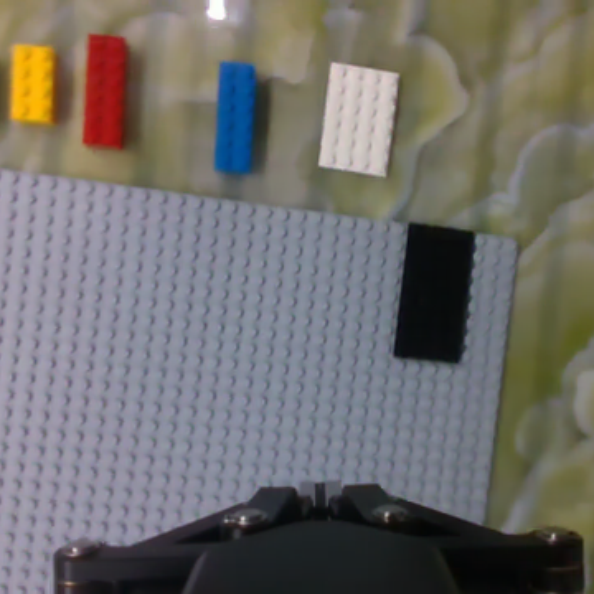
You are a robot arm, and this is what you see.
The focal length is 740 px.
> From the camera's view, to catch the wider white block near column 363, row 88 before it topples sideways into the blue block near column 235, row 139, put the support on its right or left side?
Left
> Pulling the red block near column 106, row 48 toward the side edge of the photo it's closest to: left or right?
Left
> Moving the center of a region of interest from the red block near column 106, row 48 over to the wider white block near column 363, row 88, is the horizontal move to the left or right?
Right
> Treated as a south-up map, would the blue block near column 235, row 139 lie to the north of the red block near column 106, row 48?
Yes
